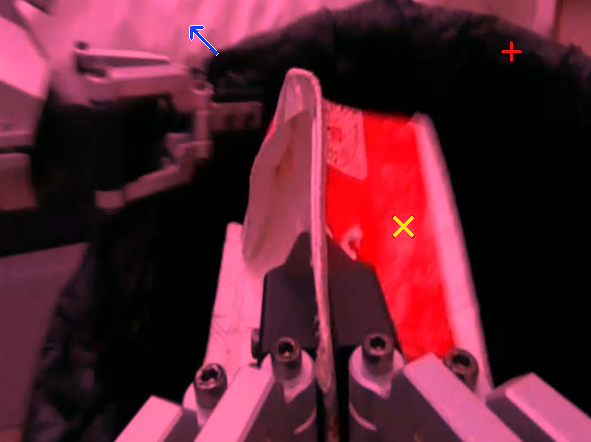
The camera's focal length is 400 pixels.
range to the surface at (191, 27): 46.7 cm.
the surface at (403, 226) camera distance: 16.2 cm.
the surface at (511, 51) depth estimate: 17.9 cm.
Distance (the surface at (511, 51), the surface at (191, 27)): 38.1 cm.
